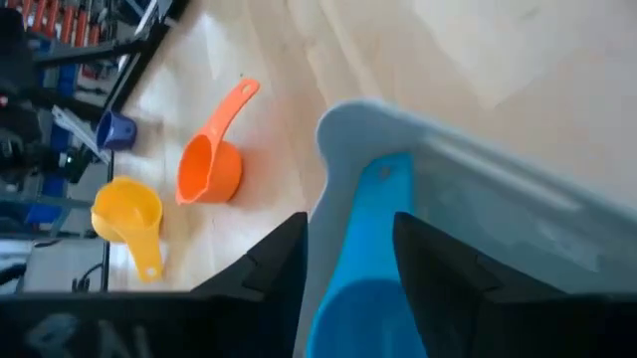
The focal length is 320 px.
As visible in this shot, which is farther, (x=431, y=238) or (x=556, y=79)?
(x=556, y=79)

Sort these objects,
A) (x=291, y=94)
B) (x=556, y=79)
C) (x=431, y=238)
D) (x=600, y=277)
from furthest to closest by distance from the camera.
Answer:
1. (x=291, y=94)
2. (x=556, y=79)
3. (x=600, y=277)
4. (x=431, y=238)

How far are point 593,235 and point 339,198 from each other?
11.3 centimetres

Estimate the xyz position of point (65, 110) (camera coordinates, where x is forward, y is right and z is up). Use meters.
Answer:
(0.696, -0.552, 0.150)

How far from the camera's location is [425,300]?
0.264 feet

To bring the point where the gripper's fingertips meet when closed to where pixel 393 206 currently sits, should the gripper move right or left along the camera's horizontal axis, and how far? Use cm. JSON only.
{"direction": "right", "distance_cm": 2.5}

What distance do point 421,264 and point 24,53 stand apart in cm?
31.4

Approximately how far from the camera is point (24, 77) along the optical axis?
23.6 centimetres

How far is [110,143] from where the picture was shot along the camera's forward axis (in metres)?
0.573

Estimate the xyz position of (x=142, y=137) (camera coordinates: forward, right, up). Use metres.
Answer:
(0.572, -0.312, 0.075)

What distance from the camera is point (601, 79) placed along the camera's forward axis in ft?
0.474

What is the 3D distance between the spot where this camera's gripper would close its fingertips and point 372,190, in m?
0.054

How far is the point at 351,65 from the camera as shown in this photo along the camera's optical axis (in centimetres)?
25.7

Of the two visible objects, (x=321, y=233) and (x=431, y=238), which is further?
(x=321, y=233)

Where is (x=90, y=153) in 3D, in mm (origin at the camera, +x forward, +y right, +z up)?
(819, -585, 66)

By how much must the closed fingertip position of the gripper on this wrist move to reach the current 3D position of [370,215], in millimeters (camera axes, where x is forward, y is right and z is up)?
(42, 15, 2)

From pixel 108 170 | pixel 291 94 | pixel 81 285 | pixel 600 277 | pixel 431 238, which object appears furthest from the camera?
pixel 108 170

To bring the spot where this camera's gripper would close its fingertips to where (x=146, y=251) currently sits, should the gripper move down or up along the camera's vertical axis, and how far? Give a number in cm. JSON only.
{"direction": "down", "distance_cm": 7.4}

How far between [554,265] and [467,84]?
10.7cm

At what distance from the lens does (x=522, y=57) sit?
17.0 centimetres

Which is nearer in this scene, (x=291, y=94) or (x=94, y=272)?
(x=291, y=94)

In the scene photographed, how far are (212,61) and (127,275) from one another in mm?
345

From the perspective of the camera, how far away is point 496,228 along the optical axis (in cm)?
16.2

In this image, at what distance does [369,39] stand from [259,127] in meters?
0.139

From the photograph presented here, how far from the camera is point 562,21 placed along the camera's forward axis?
161 millimetres

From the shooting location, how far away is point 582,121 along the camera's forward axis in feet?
0.478

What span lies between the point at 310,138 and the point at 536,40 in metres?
0.165
